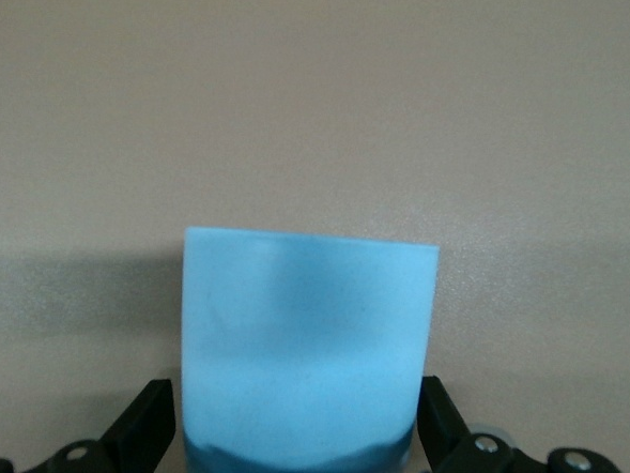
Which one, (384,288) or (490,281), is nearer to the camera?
(384,288)

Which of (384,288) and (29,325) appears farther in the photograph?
(29,325)

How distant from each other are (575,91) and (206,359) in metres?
0.185

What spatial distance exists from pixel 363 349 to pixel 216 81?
13.1 cm

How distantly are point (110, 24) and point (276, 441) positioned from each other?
0.598ft

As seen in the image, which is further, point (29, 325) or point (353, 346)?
point (29, 325)

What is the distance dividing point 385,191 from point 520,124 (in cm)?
6.6

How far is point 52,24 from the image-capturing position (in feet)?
0.595

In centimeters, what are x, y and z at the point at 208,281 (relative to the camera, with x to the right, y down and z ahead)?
(-2.8, 1.2, 10.9)

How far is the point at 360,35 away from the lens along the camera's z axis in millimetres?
181

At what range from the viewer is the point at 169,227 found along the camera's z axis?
170 mm

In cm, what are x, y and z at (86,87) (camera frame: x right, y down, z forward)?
(-9.8, -6.4, 17.8)

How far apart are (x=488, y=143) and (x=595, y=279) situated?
0.071 metres

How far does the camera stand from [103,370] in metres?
0.162

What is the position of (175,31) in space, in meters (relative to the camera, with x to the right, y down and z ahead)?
(-0.061, -0.090, 0.181)

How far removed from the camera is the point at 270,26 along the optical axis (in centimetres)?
18.1

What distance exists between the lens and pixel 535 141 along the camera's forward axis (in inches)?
6.89

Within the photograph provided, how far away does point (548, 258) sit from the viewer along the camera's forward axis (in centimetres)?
16.8

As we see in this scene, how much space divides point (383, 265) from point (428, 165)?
3.27 inches

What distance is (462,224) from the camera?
0.170m

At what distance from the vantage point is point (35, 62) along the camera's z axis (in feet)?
0.587
